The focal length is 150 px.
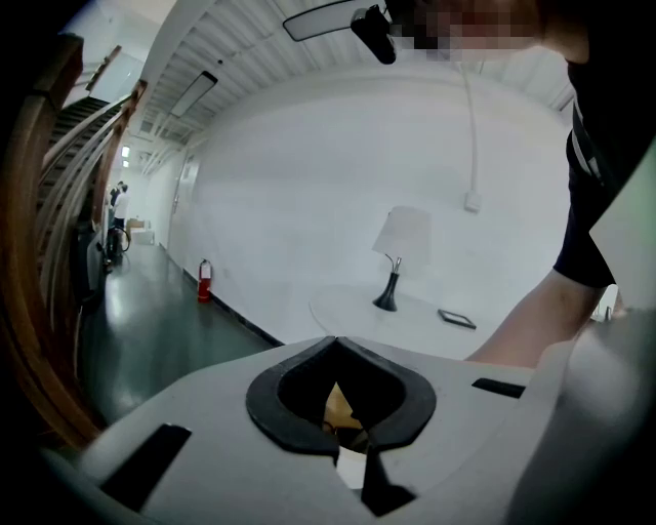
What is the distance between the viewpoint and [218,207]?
4.545 ft

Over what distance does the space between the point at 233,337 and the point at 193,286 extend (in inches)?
43.18

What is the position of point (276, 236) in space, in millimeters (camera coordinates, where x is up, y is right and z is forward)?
(179, -405, 1087)

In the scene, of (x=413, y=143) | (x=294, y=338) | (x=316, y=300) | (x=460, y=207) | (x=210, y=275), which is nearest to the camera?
(x=316, y=300)

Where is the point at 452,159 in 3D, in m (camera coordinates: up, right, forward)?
(0.570, 0.677, 0.647)

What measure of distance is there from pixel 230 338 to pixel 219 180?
161.9 centimetres

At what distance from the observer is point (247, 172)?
1211 mm

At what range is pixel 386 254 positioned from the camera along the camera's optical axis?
46.5cm

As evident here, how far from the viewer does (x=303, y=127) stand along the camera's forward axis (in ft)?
3.232

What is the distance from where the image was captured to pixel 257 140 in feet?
3.846

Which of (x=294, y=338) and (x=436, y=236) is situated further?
(x=294, y=338)

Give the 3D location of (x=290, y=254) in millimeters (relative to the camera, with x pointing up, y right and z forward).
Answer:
(41, -283, 1043)

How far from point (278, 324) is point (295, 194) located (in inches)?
38.45

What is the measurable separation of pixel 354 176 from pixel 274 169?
671mm

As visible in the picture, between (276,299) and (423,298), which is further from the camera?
(276,299)

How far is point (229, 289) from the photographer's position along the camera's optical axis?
133.8 centimetres

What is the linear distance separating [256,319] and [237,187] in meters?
1.235

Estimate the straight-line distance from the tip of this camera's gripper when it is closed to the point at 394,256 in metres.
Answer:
0.388

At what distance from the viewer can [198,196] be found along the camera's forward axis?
1.605 metres

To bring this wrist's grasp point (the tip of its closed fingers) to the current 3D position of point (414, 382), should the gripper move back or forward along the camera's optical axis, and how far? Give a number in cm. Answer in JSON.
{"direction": "back", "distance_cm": 5.9}

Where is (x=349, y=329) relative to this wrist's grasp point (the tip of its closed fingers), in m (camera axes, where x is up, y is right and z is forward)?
(-0.115, 0.034, 0.250)

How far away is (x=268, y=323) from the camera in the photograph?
115.6cm

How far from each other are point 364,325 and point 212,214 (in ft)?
6.157

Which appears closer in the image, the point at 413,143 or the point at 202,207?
the point at 413,143

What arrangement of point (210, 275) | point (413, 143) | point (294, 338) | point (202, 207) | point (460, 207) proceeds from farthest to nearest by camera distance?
point (202, 207) → point (210, 275) → point (294, 338) → point (413, 143) → point (460, 207)

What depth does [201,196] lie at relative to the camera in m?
1.565

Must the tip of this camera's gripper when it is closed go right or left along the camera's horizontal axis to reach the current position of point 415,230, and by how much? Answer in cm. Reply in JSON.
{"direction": "right", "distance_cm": 25.0}
